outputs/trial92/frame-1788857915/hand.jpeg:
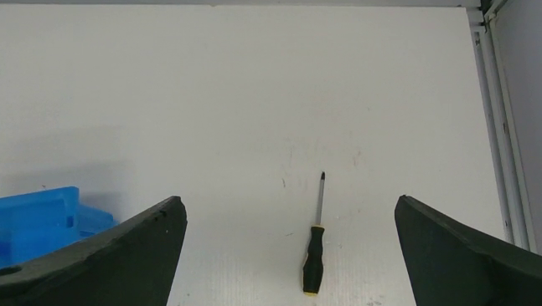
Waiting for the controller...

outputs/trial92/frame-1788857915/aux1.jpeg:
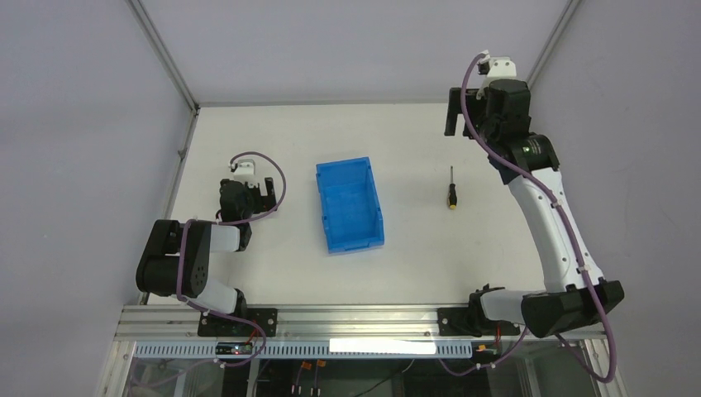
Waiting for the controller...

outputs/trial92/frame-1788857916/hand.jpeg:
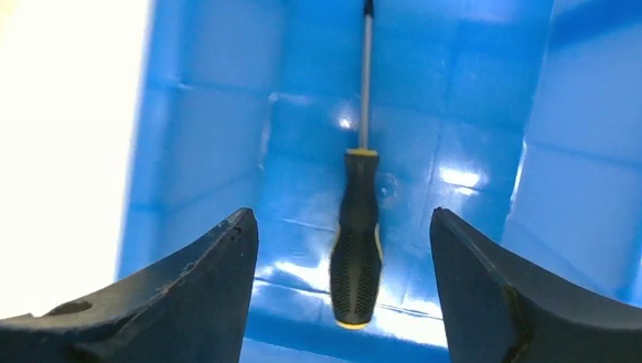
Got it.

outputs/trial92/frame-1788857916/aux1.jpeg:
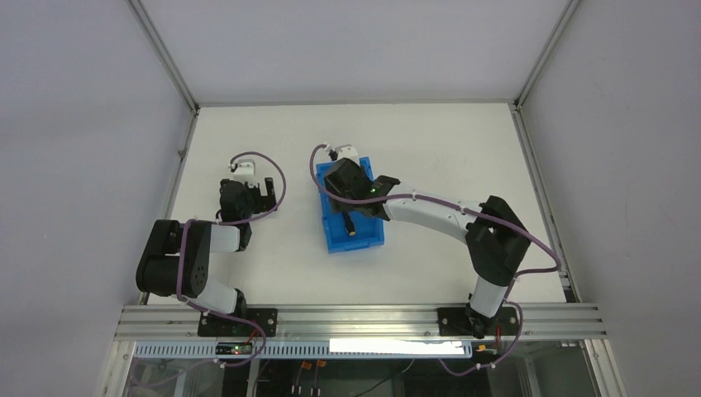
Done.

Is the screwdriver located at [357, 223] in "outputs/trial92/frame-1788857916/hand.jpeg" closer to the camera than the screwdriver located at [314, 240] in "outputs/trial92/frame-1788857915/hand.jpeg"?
Yes.
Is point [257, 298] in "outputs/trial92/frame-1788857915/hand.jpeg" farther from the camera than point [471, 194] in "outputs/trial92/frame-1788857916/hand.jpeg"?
Yes.
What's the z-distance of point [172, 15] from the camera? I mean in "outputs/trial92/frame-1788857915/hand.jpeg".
About 57 centimetres.
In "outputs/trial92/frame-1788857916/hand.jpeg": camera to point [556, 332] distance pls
About 6 centimetres.
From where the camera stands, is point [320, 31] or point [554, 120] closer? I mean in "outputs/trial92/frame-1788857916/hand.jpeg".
Point [554, 120].
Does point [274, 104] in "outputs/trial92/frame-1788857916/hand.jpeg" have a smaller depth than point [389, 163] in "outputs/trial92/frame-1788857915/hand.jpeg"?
Yes.
